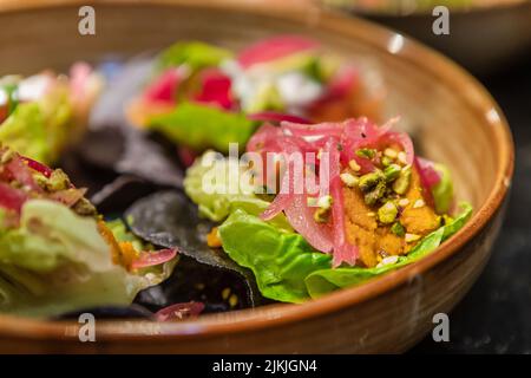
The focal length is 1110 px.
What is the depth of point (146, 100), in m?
0.447
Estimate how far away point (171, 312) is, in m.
0.323
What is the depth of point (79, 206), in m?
0.304
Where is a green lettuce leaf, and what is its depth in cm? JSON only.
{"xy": [302, 260], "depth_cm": 32.4}
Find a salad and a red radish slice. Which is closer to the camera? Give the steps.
Salad: pixel (328, 210), depth ≈ 32.5 cm
Red radish slice: pixel (274, 50), depth ≈ 47.0 cm
Comparison: 32.5 < 47.0
Closer: salad
